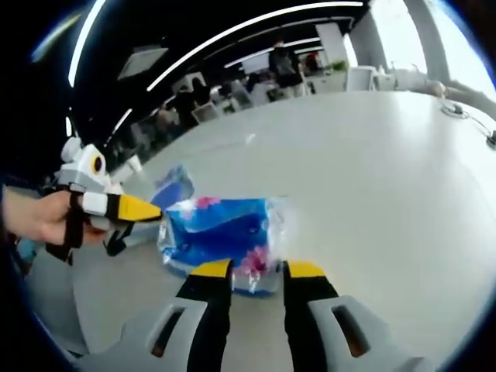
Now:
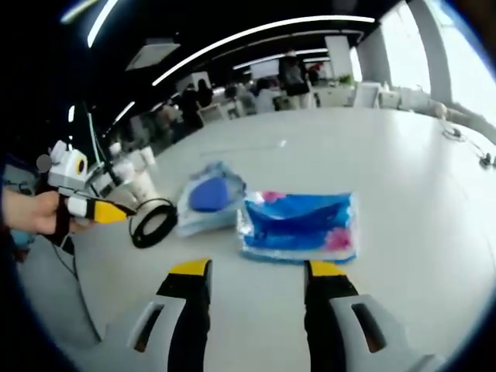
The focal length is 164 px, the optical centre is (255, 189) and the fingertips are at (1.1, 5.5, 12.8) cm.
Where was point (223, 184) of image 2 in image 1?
[178, 190]
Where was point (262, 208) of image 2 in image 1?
[186, 217]
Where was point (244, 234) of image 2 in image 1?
[165, 247]
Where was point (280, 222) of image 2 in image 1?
[200, 233]
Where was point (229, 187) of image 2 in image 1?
[180, 194]
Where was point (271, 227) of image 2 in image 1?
[194, 238]
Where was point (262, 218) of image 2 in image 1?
[180, 230]
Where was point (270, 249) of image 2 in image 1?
[189, 263]
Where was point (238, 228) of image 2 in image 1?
[158, 240]
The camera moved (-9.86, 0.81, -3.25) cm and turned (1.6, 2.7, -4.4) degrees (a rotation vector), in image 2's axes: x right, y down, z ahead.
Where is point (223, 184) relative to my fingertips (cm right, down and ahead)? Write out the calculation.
In image 1: (178, 190)
Lens distortion: too large to triangulate
Depth ≈ 31.1 cm
Right of the camera ≈ -6.2 cm
Down from the camera ≈ -1.1 cm
From the fingertips = (right, down, depth) − fingertips = (-6.2, -1.1, 31.1) − (1.1, 5.5, 12.8) = (-7.3, -6.6, 18.3) cm
Is that point where the fingertips would close? no
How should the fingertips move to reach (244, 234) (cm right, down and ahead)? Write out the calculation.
In image 1: (165, 247)
Lens distortion: too large to triangulate
Depth ≈ 18.3 cm
Right of the camera = (x − centre x) × depth ÷ focal length = (244 − 255) × 18.3 ÷ 164 = -1.2 cm
Down from the camera = (y − centre y) × depth ÷ focal length = (234 − 189) × 18.3 ÷ 164 = 5.0 cm
From the fingertips = (right, down, depth) − fingertips = (-1.2, 5.0, 18.3) − (1.1, 5.5, 12.8) = (-2.3, -0.5, 5.5) cm
Is that point where the fingertips would close? no
